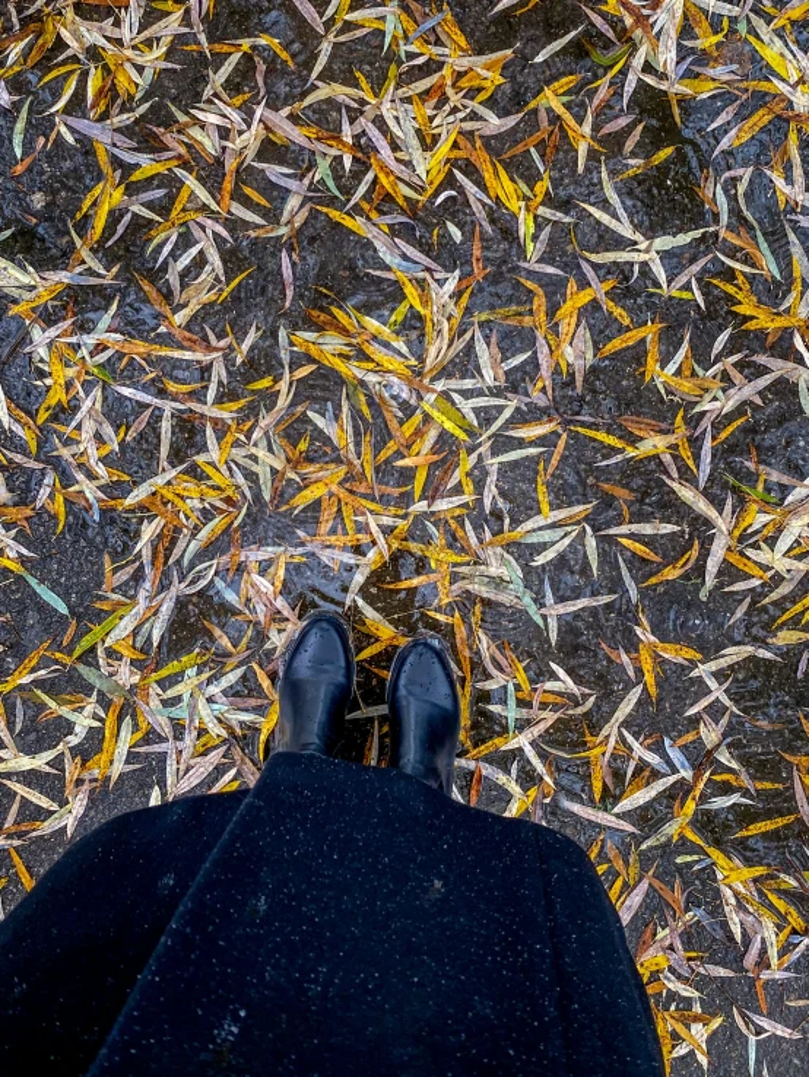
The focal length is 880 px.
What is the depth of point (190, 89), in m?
1.178
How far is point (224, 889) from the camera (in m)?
0.794
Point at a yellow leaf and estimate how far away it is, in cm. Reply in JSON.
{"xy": [765, 826], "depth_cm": 119.2}
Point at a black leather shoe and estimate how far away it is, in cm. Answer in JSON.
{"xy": [424, 712], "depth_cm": 114.1}
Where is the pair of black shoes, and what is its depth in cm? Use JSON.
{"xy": [405, 699], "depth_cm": 114.7}
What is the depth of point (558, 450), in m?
1.185
